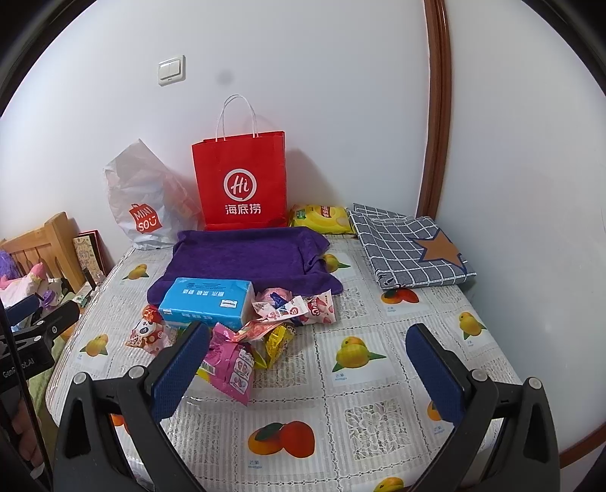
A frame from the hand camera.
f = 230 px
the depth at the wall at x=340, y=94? 538 mm
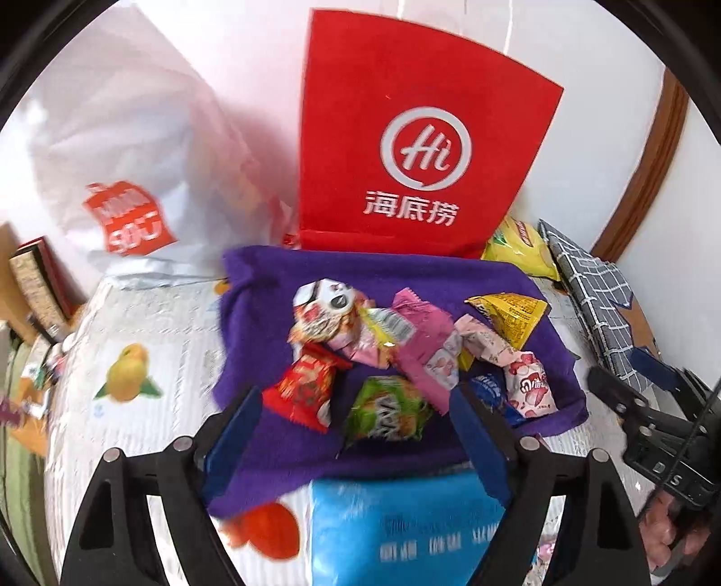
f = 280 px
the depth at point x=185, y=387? 205 mm
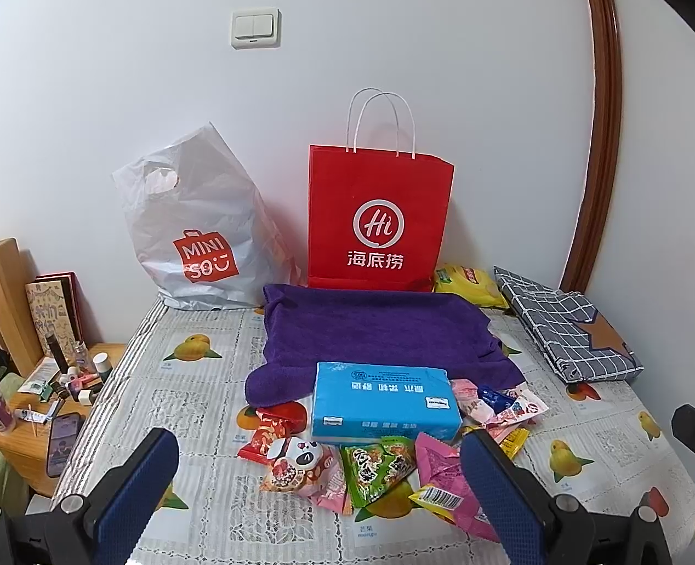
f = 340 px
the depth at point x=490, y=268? 761 mm
